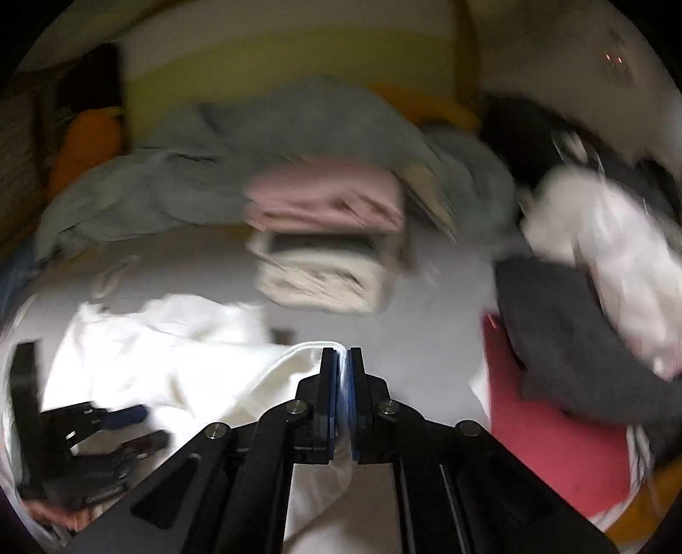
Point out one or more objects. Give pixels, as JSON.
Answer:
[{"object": "white garment", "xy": [179, 341]}]

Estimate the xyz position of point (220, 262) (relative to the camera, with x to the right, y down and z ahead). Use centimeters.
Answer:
(-19.1, -4.0, 38.5)

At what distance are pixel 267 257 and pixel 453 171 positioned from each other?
1.200 feet

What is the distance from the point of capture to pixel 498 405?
0.586 ft

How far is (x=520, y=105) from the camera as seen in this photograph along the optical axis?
1.138 ft

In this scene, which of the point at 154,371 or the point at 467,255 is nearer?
the point at 154,371

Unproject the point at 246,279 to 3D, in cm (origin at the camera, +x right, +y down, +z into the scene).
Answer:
(-13.0, -1.0, 34.5)

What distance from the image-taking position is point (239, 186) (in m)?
0.461

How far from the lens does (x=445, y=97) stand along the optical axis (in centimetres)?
82.4

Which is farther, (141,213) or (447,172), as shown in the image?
(141,213)

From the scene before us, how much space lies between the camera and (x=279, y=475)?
52 millimetres

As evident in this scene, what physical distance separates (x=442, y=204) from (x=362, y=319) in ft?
0.811

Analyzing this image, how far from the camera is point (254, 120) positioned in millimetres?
645

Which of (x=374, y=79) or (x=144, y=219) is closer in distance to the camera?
(x=144, y=219)

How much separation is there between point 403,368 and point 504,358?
0.341 feet

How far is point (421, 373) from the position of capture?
216 millimetres

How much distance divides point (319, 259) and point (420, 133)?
1.199 ft

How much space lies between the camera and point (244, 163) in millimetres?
518
